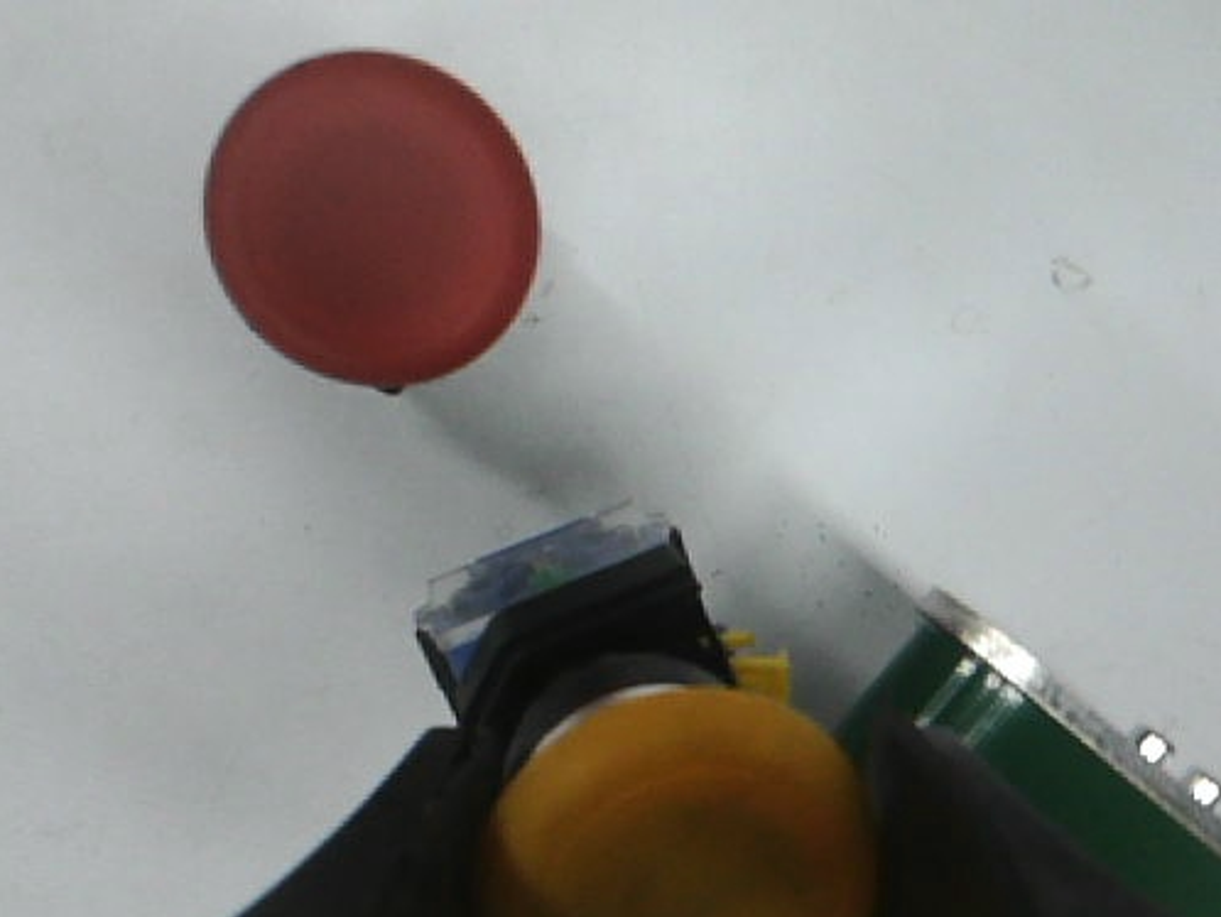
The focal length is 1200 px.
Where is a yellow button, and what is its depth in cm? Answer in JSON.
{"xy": [680, 871], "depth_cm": 10.6}
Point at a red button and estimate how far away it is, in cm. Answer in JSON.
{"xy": [373, 219], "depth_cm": 14.0}
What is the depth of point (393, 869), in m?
0.092
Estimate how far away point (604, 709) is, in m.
0.110
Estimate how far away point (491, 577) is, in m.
0.152
